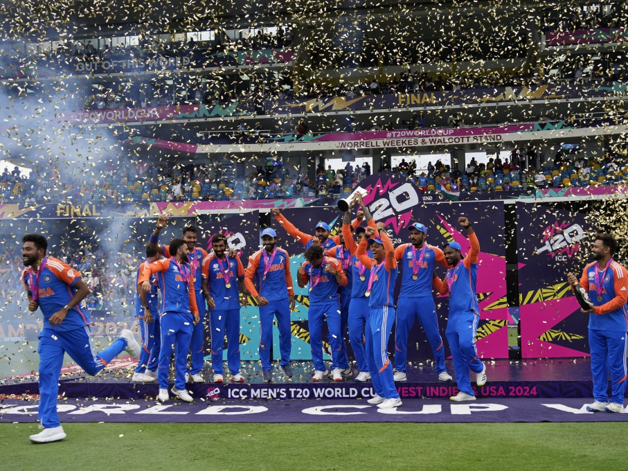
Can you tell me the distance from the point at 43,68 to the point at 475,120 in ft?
65.0

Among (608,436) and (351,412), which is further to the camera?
(351,412)

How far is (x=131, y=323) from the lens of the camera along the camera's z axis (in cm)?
1837

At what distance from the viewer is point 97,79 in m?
30.4

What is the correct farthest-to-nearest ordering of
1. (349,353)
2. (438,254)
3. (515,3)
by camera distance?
(515,3)
(349,353)
(438,254)

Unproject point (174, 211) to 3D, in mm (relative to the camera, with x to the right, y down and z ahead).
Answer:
(-5510, -945, 26478)

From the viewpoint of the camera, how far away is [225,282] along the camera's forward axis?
9984mm

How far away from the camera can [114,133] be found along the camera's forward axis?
30.1 metres

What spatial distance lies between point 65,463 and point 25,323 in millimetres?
13147

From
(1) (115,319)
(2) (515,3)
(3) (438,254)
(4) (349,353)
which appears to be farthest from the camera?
(2) (515,3)

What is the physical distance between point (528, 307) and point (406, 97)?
1885 cm

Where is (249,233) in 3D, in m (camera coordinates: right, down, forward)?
(-1.15, -0.04, 12.00)

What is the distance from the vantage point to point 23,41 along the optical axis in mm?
27768

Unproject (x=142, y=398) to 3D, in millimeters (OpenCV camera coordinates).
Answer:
(-2355, 2245, 9205)

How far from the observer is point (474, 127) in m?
29.1

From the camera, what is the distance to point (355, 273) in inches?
362

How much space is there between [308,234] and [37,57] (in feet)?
74.4

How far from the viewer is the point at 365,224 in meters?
11.7

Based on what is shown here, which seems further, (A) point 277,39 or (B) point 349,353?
(A) point 277,39

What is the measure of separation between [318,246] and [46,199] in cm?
1947

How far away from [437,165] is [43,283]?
23.2 metres

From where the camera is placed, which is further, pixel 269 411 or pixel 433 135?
pixel 433 135

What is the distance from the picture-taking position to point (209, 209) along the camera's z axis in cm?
2640
